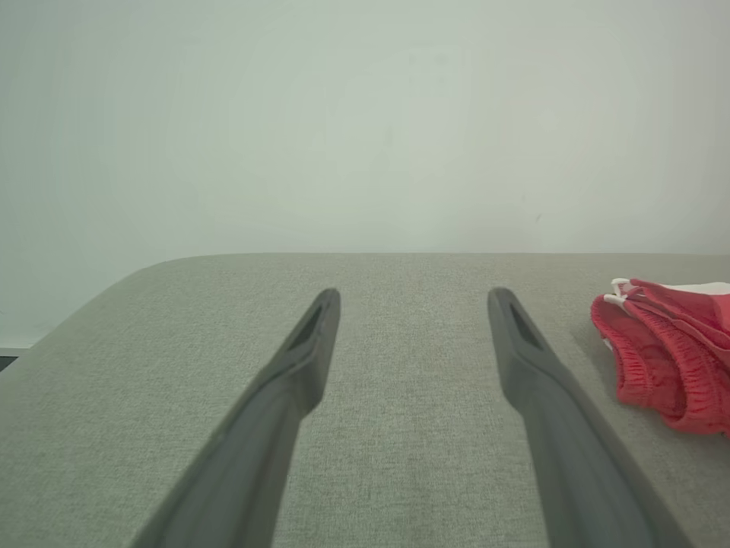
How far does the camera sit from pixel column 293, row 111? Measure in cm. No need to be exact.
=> 60
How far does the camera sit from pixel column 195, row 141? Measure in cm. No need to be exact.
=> 62
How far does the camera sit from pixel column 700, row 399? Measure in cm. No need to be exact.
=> 18
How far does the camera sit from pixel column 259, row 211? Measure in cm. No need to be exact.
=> 66
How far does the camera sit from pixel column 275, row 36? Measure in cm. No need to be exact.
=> 56
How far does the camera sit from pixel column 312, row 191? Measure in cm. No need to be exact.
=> 64
